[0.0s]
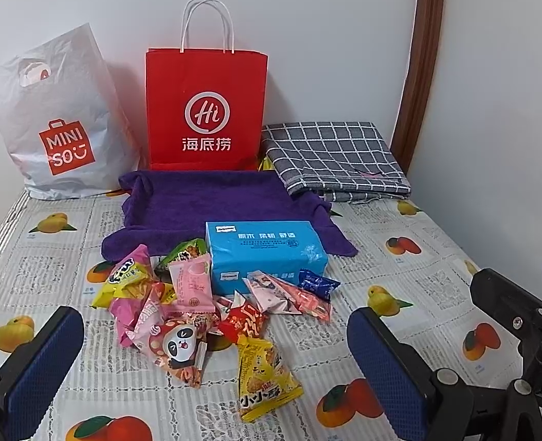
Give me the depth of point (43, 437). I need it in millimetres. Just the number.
186
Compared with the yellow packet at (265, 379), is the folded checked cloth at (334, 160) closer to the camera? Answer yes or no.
No.
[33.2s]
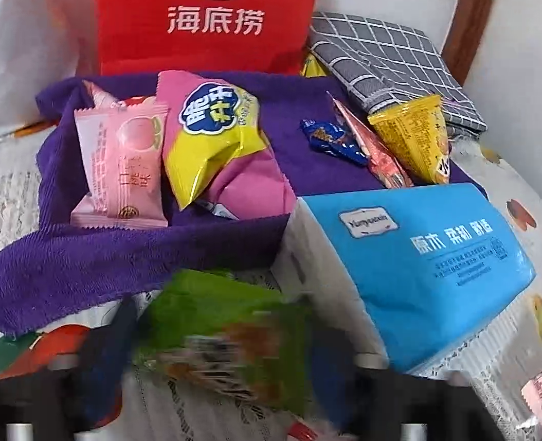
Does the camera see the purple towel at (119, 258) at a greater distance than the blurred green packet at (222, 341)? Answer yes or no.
Yes.
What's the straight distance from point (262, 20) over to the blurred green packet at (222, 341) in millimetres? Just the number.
299
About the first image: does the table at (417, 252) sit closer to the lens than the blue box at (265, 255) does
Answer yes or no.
No.
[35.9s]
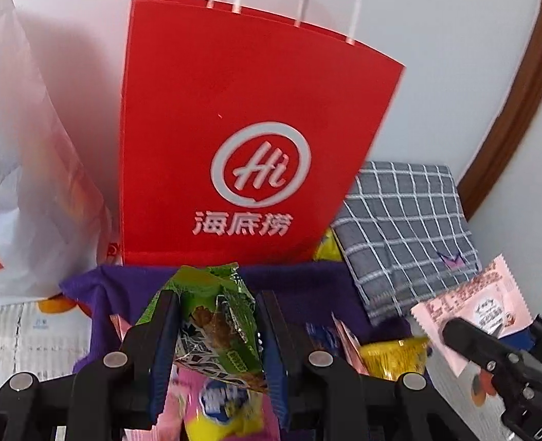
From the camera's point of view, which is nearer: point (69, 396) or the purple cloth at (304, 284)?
point (69, 396)
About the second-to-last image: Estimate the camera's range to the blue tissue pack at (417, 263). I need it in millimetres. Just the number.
122
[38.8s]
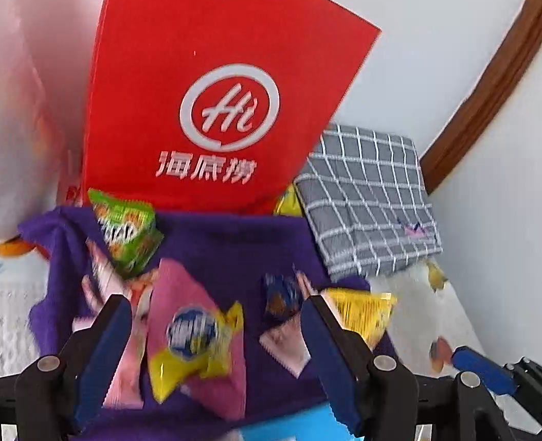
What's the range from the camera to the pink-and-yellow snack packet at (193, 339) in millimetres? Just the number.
196
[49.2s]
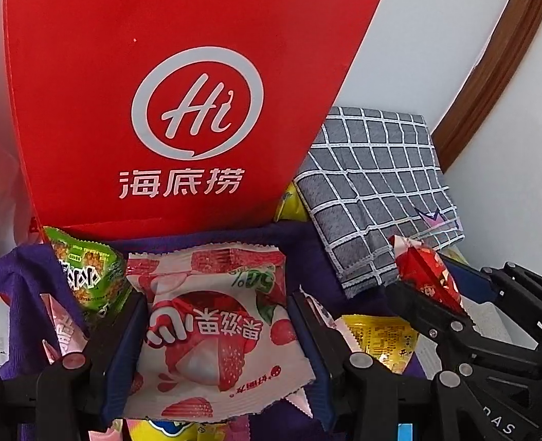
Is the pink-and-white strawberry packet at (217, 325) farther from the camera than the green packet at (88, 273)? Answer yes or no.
No.
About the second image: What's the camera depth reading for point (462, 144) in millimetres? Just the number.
419
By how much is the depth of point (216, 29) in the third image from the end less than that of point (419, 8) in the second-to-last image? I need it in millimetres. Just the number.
180
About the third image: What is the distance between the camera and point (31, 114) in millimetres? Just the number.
160
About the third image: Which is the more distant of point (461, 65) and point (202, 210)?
point (461, 65)
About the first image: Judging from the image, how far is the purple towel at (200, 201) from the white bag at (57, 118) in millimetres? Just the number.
307
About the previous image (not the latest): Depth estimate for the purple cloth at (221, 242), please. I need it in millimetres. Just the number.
340
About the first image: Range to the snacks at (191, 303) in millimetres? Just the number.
336
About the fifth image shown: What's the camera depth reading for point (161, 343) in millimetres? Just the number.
91
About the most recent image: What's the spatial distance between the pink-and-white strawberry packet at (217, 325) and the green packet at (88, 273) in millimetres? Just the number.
131
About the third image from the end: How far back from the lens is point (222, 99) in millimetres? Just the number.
203
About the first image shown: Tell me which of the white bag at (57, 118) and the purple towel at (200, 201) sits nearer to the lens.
white bag
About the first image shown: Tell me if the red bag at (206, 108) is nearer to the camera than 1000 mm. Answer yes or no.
Yes.
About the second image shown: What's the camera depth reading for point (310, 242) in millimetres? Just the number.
133
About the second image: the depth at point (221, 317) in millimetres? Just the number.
102
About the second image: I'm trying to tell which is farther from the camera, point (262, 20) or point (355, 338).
point (262, 20)
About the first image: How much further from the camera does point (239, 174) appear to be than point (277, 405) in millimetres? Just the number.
355
